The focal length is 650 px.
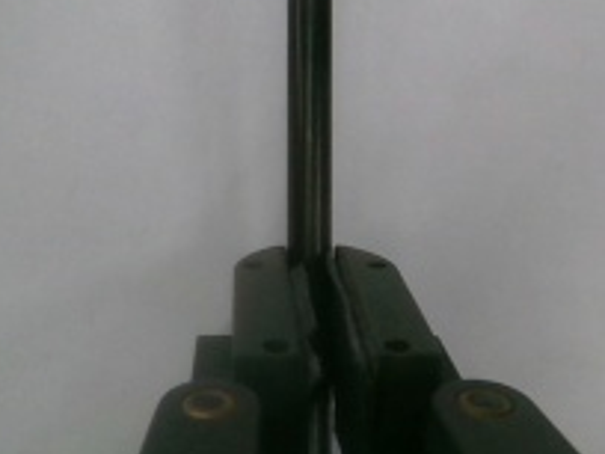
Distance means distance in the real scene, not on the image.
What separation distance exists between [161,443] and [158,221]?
0.212 feet

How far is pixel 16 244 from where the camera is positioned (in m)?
0.114

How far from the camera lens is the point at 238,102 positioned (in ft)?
0.416

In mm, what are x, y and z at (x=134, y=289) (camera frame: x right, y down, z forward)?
(-31, 12, 117)

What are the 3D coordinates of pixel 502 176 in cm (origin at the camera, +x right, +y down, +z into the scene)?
(4.0, -1.0, 13.5)

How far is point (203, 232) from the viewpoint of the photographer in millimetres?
121

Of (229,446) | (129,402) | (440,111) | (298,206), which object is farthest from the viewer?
(440,111)

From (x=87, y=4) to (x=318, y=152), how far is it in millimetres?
65

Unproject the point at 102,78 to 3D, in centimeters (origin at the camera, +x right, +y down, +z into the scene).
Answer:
(-3.9, -2.8, 12.2)

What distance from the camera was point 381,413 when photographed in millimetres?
74

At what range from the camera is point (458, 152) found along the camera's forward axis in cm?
13.4

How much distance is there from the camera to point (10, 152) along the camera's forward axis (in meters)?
0.117

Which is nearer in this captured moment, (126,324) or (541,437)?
(541,437)

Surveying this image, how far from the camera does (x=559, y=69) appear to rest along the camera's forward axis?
14.1 cm

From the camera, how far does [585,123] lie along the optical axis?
0.140 m

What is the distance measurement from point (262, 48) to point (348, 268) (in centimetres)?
5.7

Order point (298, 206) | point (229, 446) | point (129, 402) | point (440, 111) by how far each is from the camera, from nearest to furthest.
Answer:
point (229, 446) → point (298, 206) → point (129, 402) → point (440, 111)

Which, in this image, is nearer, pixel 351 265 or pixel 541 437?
pixel 541 437

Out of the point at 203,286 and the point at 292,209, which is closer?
the point at 292,209

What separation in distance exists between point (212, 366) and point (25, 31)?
0.079 meters

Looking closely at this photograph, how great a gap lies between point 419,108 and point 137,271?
2.55 inches

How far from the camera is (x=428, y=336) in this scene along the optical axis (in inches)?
3.08

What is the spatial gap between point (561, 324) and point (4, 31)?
12.3 centimetres
